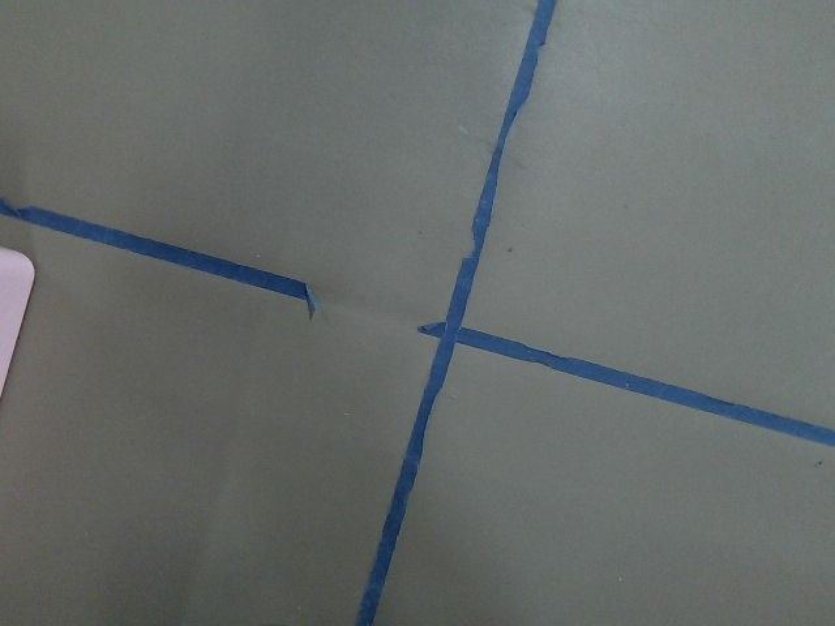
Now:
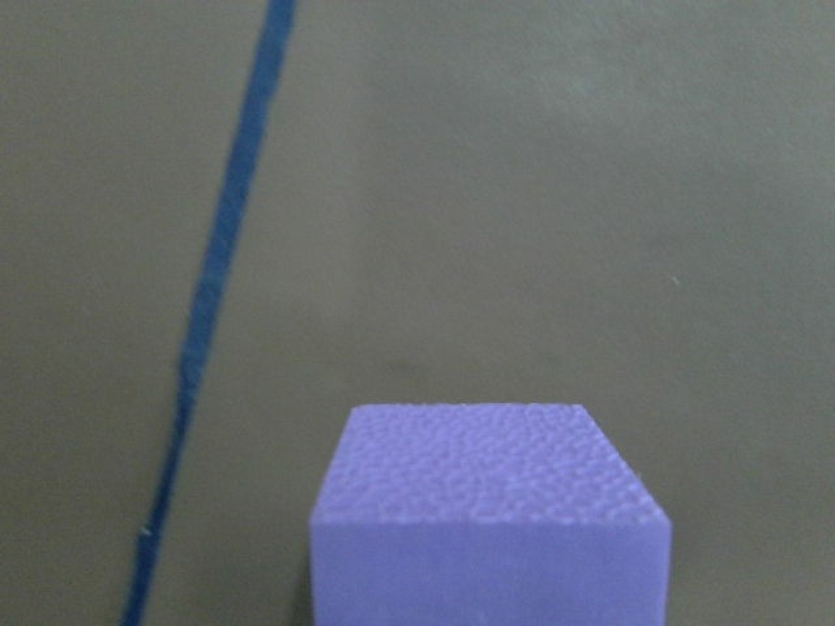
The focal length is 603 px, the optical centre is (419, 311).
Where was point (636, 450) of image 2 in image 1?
out of view
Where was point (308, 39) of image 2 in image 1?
[426, 455]
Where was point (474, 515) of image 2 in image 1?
out of view
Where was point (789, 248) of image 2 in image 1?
[676, 558]
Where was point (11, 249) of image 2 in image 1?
[248, 572]
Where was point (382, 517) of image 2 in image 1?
out of view
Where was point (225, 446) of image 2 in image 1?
out of view
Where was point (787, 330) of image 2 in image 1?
[676, 599]
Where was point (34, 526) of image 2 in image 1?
out of view
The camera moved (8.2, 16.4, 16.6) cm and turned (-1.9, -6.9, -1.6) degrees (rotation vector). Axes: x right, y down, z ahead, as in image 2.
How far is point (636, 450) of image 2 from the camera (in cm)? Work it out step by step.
Match in image 1: out of view, so can't triangulate
Estimated depth ≈ 19.6 cm
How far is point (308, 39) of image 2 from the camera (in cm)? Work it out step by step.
Match in image 1: (426, 455)
Lens distortion: small
Corrected for the turn = (426, 455) rotated by (1.9, 6.9, 1.6) degrees = (495, 436)
Parallax in y = 436 − 39 = 397 px
Pixels from centre = 436 − 311 = 125 px
Depth = (focal length × move down − pixels from centre × move ahead) ÷ parallax = (603 × 16.4 − 125 × 16.6) ÷ 397 = (9889.2 − 2075) ÷ 397 = 7814.2 ÷ 397 = 19.7 cm
